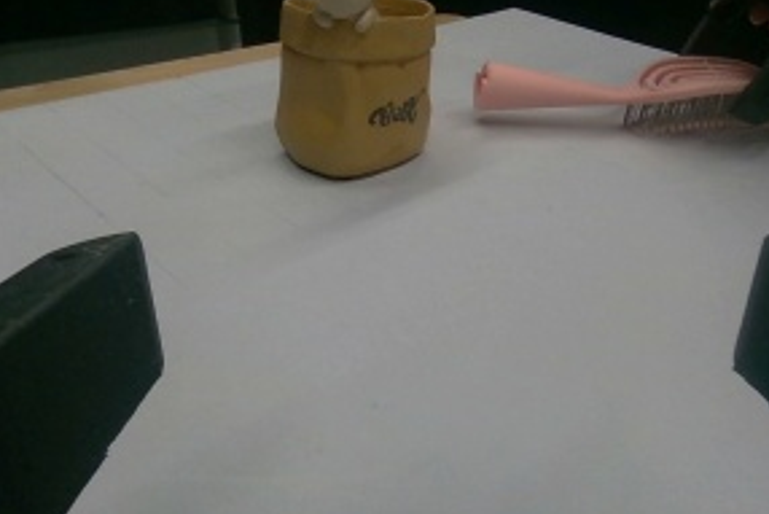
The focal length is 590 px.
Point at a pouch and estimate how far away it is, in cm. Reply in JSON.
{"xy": [353, 90], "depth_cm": 27.8}
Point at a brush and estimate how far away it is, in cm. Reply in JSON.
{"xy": [641, 92], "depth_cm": 37.2}
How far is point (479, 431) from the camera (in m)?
0.179
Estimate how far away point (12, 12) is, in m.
1.417
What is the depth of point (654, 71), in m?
0.396
